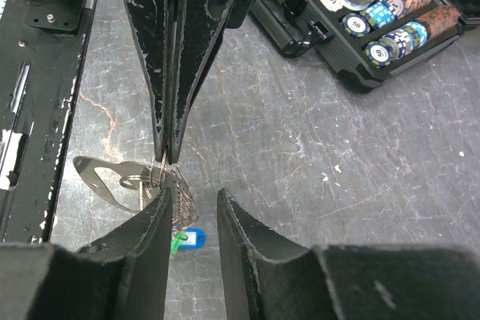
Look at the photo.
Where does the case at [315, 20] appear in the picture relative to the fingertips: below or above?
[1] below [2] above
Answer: 2
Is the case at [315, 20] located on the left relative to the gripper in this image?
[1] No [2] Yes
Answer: 1
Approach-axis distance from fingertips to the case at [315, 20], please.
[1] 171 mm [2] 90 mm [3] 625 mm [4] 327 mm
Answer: 4
